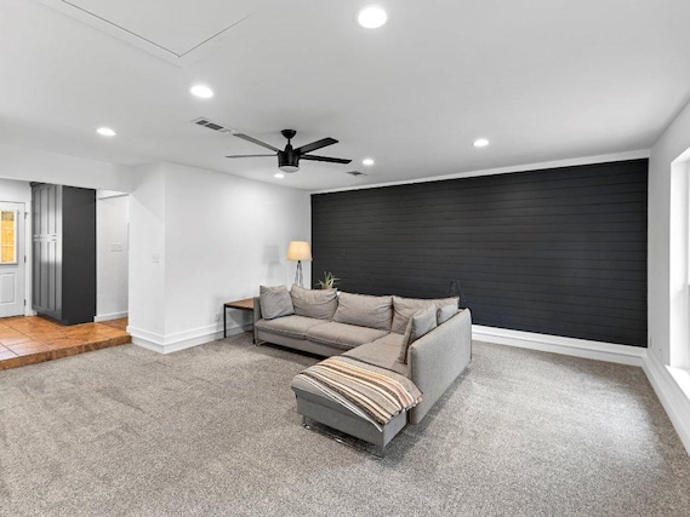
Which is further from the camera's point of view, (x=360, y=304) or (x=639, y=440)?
(x=360, y=304)

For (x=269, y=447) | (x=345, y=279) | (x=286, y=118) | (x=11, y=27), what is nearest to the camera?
(x=11, y=27)

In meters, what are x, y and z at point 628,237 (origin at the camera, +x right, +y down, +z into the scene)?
(3.49, -0.26, 4.36)

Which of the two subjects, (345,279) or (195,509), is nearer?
(195,509)

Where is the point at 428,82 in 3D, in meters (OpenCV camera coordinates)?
(0.59, -1.26, 2.49)

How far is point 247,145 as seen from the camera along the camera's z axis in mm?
3972

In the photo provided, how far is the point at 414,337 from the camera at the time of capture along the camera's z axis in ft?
9.83

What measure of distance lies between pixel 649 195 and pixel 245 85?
4.65 m

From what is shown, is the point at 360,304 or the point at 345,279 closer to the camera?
the point at 360,304

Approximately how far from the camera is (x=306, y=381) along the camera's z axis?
2.73m

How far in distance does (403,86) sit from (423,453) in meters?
2.65

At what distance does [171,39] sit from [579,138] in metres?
3.94

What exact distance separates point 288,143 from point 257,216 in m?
2.82

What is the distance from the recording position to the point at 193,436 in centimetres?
264

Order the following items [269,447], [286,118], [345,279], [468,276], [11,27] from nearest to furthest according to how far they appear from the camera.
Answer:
1. [11,27]
2. [269,447]
3. [286,118]
4. [468,276]
5. [345,279]

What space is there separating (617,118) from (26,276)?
9183mm

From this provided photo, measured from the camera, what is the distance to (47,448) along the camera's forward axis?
8.04ft

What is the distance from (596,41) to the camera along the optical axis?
2.00 m

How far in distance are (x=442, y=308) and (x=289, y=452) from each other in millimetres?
2044

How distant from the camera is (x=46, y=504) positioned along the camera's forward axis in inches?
75.9

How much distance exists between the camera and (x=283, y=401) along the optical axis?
128 inches

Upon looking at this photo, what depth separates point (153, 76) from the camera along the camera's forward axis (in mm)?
2362

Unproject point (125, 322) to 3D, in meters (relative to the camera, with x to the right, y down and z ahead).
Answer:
(-3.86, 1.13, 6.02)
